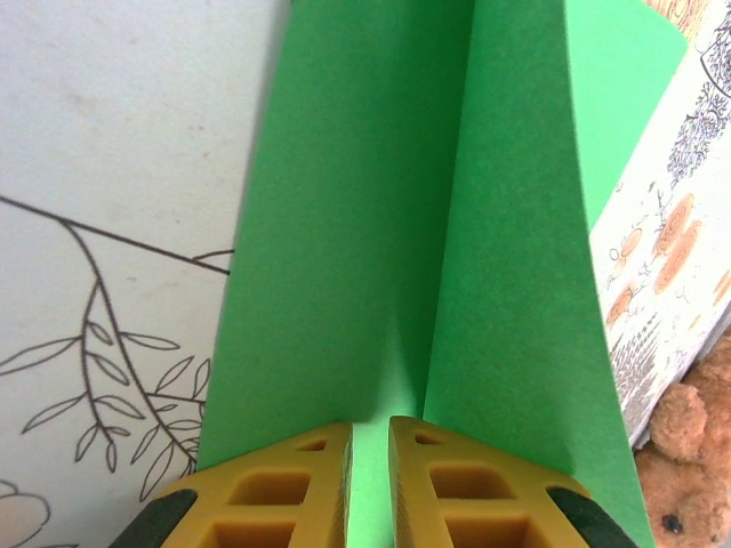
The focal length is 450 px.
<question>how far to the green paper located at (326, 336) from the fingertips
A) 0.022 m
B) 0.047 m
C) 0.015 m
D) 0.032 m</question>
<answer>D) 0.032 m</answer>
